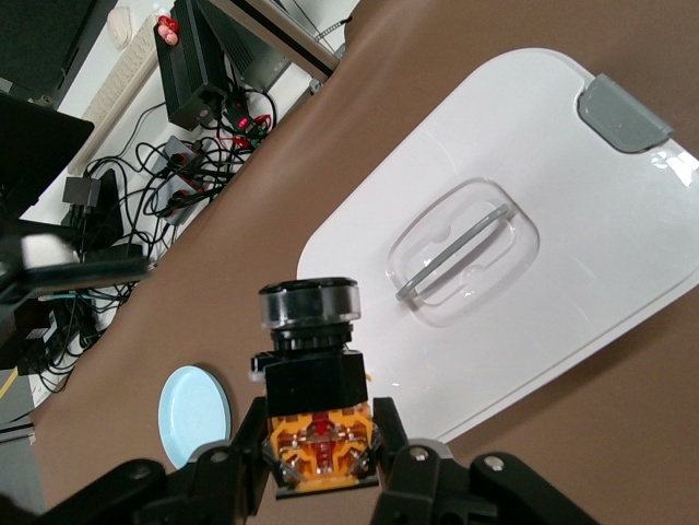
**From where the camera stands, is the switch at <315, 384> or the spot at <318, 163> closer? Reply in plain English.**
The switch at <315, 384> is in front.

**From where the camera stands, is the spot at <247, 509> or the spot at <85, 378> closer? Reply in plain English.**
The spot at <247, 509> is in front.

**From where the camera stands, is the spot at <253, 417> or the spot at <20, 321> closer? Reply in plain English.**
The spot at <253, 417> is in front.

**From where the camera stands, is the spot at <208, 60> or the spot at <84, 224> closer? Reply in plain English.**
The spot at <208, 60> is in front.

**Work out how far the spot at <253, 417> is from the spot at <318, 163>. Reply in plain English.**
Approximately 21.3 inches.

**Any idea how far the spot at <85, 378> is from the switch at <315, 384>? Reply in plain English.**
About 41.1 inches, straight-line.

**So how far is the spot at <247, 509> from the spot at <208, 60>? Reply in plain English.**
Around 30.9 inches.

